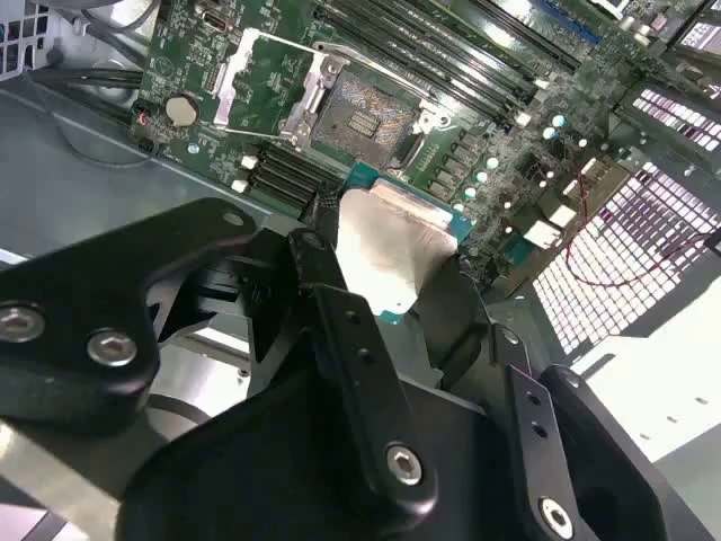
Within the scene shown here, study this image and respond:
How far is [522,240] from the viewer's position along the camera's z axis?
13.80 inches

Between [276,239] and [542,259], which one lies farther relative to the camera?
[542,259]

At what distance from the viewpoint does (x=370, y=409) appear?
0.220ft

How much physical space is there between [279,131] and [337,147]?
1.61 inches

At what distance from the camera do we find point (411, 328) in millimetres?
326

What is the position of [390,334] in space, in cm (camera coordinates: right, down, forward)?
(2.2, 4.5, 30.8)

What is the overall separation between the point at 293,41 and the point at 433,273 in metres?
0.20

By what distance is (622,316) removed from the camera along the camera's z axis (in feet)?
0.82

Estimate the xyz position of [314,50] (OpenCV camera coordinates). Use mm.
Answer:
(-25, -128, 260)

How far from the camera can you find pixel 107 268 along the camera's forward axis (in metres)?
0.07

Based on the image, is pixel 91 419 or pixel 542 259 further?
pixel 542 259

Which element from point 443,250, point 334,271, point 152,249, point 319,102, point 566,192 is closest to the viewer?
point 152,249

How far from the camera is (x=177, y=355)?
39.5 cm

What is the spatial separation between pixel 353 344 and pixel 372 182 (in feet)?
0.27

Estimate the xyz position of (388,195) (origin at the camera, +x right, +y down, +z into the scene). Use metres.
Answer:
(0.010, -0.024, 0.145)

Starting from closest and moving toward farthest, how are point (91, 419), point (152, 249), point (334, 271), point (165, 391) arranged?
point (91, 419) < point (152, 249) < point (334, 271) < point (165, 391)

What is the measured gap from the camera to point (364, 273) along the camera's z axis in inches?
5.55

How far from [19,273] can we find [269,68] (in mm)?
257

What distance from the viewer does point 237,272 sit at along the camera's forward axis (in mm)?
102

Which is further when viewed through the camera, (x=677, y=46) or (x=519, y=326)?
(x=519, y=326)

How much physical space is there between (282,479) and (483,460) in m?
0.04

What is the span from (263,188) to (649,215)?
25.5 centimetres

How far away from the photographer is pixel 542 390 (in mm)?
95
